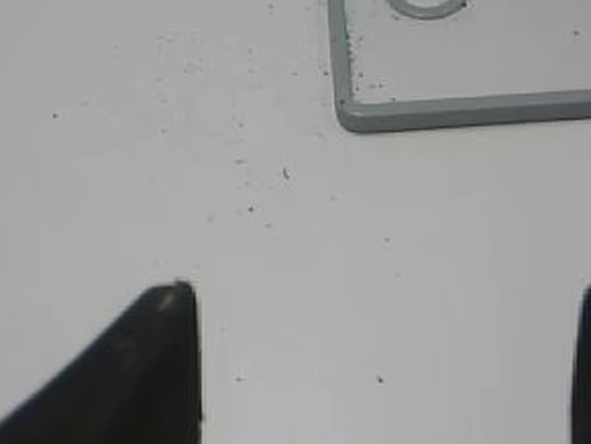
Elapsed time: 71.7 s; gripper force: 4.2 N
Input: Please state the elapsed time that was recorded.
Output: 71.7 s
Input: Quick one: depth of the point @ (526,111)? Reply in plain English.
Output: 42.6 cm from the camera.
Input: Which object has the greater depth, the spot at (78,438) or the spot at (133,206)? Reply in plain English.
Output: the spot at (133,206)
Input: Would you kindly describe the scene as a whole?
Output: The photograph shows a pale, plain surface sprinkled with small dark specks. The corner of a white board with a grey rim enters from the upper right, and part of a grey ring is visible on it. Dark, out-of-focus gripper fingers appear at the lower left and at the right edge.
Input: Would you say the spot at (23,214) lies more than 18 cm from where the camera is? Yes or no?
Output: Yes
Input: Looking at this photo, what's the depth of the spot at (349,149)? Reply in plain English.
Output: That's 42.5 cm.
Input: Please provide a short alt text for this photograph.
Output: Small dark specks are scattered over a pale surface beside the corner of a grey-edged board, with dark gripper fingers in the foreground.
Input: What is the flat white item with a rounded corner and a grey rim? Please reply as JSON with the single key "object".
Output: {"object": "board, probably a cutting board"}
